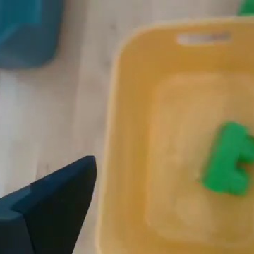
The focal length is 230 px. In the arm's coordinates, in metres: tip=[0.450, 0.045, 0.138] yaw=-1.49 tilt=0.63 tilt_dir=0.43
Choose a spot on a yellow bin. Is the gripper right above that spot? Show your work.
Yellow bin: at (133, 141)
Going straight down, the gripper lands at: (198, 176)
Gap right in the image ≈ -0.056 m
Gap up in the image ≈ 0.033 m
Image right, in the arm's axes = (cos(yaw), sin(yaw)) = (cos(-1.49), sin(-1.49)) = (0.081, -0.997)
Image up, in the arm's axes = (-sin(yaw), cos(yaw)) = (0.997, 0.081)
Move = gap right × image right + gap up × image up = -0.056 × (0.081, -0.997) + 0.033 × (0.997, 0.081) = (0.028, 0.059) m
New position = tip + move = (0.450, 0.045) + (0.028, 0.059) = (0.478, 0.104) m
Length of the move = √(0.028² + 0.059²) = 0.065 m
Lined up (within 0.02 m)? 0.065 ≥ 0.02, so no
